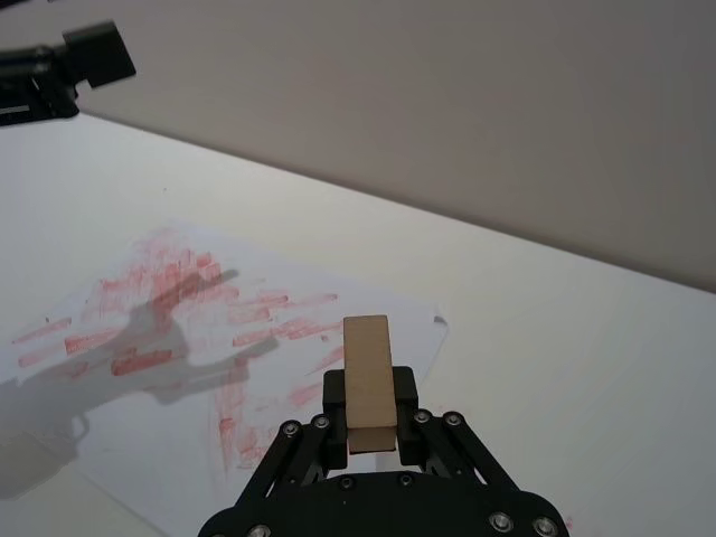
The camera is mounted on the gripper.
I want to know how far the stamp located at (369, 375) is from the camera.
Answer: around 6.4 in
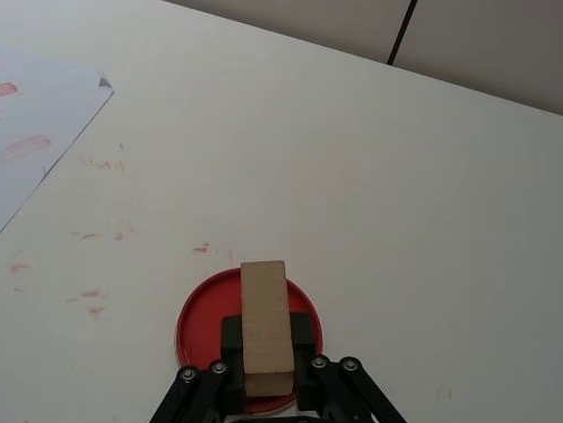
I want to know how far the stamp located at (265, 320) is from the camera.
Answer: around 6.4 in
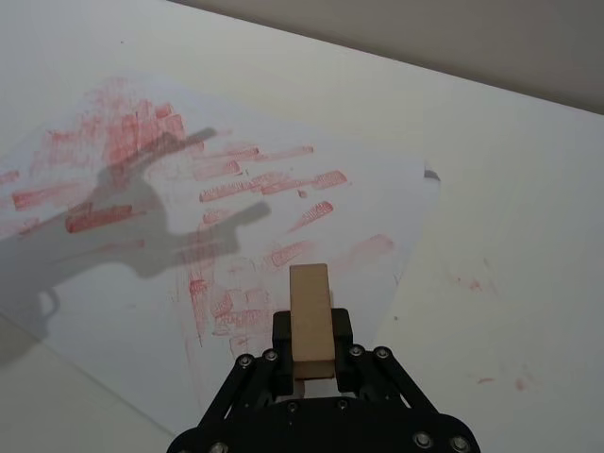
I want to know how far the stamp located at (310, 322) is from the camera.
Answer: around 6.3 in
